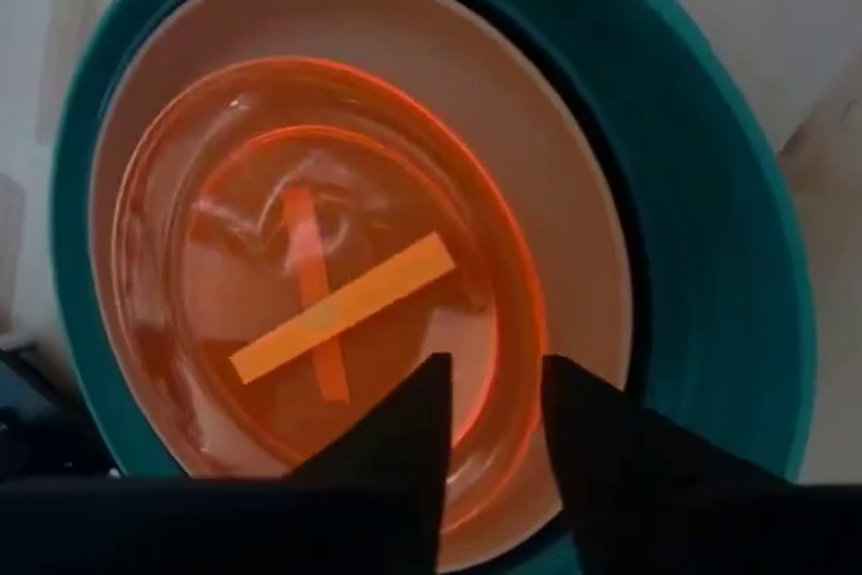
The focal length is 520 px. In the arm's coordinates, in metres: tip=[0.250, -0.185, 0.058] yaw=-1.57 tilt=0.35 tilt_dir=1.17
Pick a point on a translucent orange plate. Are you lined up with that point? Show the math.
Translucent orange plate: at (326, 256)
Where the gripper would land: (532, 337)
Error right in the picture ≈ -0.062 m
Error up in the picture ≈ 0.019 m
Picture right, in the arm's axes = (cos(yaw), sin(yaw)) = (cos(-1.57), sin(-1.57)) = (0.001, -1.000)
Picture up, in the arm's axes = (-sin(yaw), cos(yaw)) = (1.000, 0.001)
Move = error right * picture right + error up * picture up = -0.062 * (0.001, -1.000) + 0.019 * (1.000, 0.001) = (0.019, 0.062) m
Goal = tip + move = (0.250, -0.185) + (0.019, 0.062) = (0.269, -0.123) m
Distance to move = sqrt(0.019^2 + 0.062^2) = 0.065 m
Lined up (within 0.02 m)? 0.065 >= 0.02, so no
